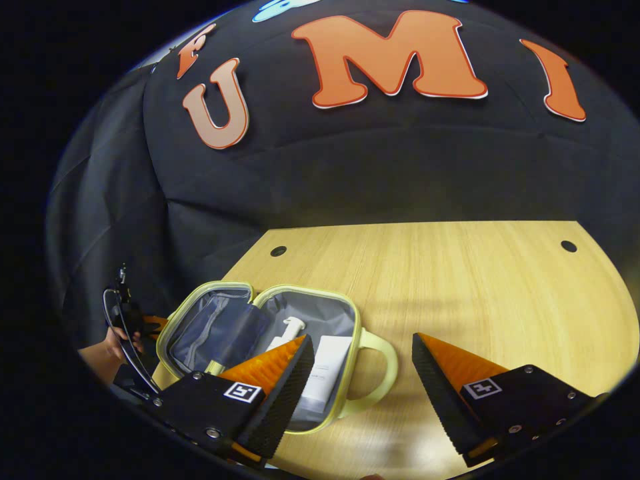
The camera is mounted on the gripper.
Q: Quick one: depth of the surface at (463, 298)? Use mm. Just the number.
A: 317
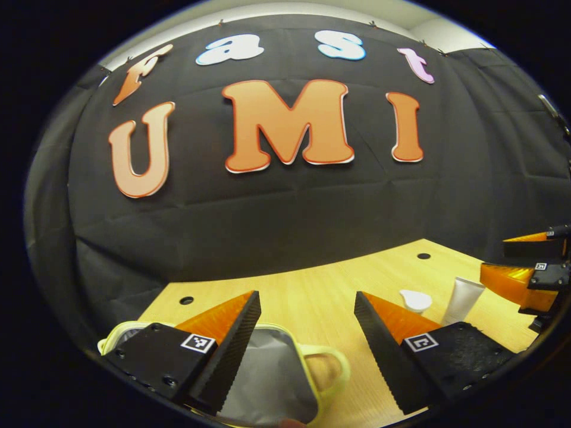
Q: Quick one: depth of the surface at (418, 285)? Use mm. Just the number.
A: 414
